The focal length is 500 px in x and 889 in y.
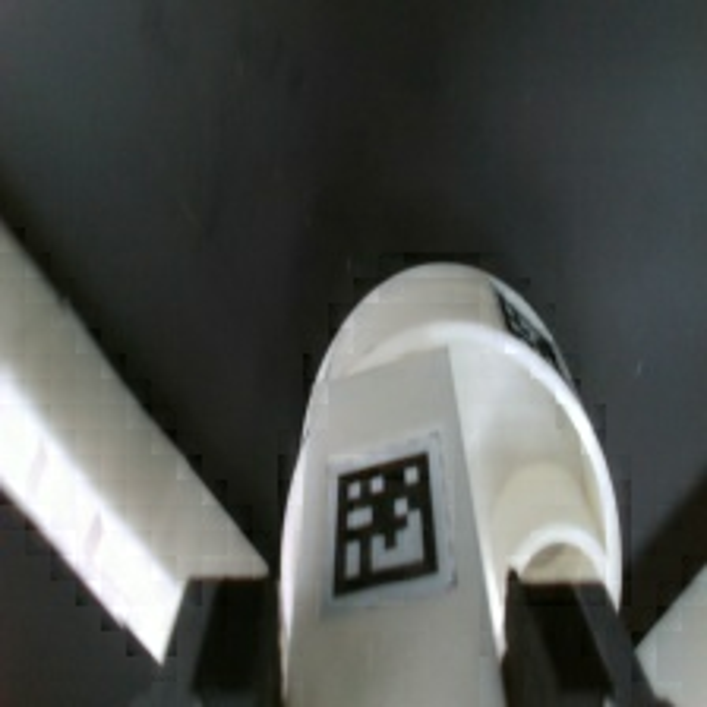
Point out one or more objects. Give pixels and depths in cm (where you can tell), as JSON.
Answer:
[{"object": "white rail", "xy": [96, 443], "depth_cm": 16.3}, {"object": "held leg", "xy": [427, 443]}]

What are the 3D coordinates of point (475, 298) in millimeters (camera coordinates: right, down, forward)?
(26, -6, 112)

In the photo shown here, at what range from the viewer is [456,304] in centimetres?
11.0

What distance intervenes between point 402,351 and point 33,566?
0.596ft

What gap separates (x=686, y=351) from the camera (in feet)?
0.536

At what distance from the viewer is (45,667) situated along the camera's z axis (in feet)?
0.713

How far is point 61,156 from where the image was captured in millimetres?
164

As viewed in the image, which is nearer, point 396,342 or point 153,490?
point 396,342

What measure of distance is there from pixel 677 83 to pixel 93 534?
7.58 inches

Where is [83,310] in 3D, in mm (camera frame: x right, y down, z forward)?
(-97, -7, 176)

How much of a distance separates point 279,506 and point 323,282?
54 mm

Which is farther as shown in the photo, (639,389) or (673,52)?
(639,389)

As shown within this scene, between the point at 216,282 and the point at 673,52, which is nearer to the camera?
the point at 673,52

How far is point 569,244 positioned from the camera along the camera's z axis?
158 millimetres

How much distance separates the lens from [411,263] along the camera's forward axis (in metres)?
0.163

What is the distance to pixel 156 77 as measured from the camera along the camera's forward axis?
0.511 feet

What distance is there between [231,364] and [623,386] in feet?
0.440

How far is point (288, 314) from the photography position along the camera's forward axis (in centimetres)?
17.1
